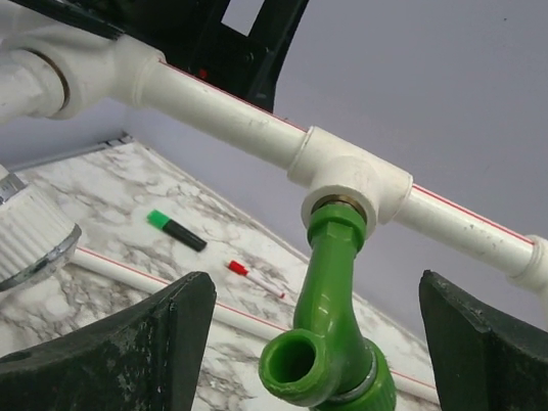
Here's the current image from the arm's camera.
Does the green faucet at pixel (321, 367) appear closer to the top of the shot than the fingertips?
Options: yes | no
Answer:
no
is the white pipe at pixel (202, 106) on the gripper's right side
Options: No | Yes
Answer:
No
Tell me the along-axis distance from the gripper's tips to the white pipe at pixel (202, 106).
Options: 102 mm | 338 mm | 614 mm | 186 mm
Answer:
102 mm
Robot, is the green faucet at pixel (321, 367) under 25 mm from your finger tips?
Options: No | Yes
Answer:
No
